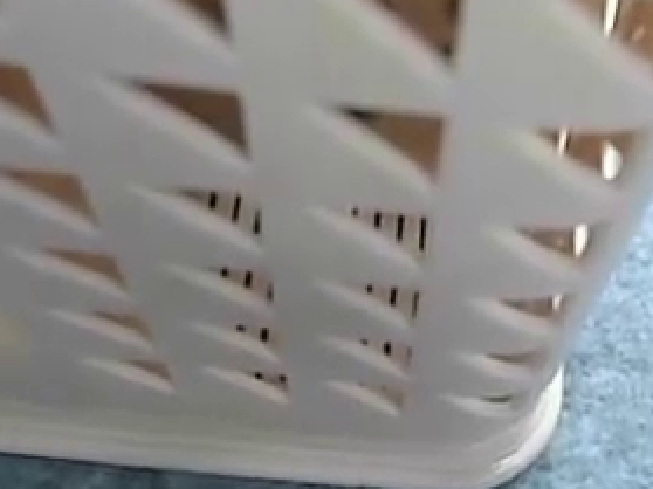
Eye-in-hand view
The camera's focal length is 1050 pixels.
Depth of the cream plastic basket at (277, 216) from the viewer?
10.5 cm
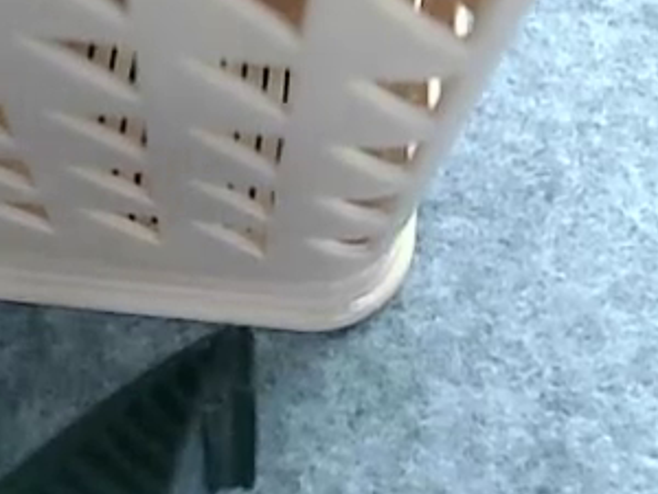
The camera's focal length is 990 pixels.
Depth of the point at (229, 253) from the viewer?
15.6 cm
